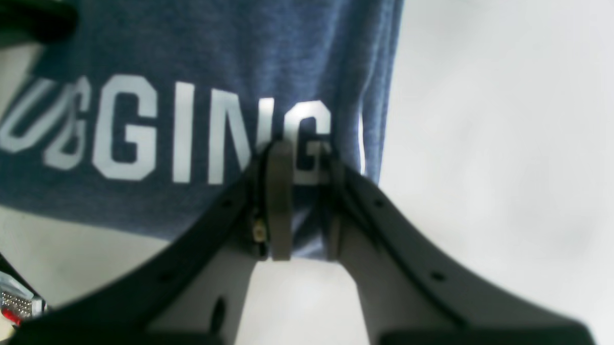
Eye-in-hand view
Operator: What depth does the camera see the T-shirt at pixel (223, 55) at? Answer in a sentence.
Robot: From the viewpoint of this photo, the T-shirt at pixel (223, 55) is 0.118 m away.
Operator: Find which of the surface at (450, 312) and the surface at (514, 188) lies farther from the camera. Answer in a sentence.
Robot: Of the two, the surface at (450, 312) and the surface at (514, 188), the farther is the surface at (514, 188).
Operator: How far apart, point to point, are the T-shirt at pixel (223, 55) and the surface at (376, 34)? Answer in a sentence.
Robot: The distance of the T-shirt at pixel (223, 55) from the surface at (376, 34) is about 0.063 m.
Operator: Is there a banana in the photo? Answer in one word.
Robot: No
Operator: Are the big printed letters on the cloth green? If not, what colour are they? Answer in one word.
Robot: White
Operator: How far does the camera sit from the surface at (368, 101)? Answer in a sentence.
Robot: Seen from the camera, the surface at (368, 101) lies at a depth of 0.118 m.
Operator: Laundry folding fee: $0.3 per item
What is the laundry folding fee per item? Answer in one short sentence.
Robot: The laundry folding fee is $0.3 per item.
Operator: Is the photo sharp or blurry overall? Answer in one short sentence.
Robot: The photo is somewhat blurry overall.
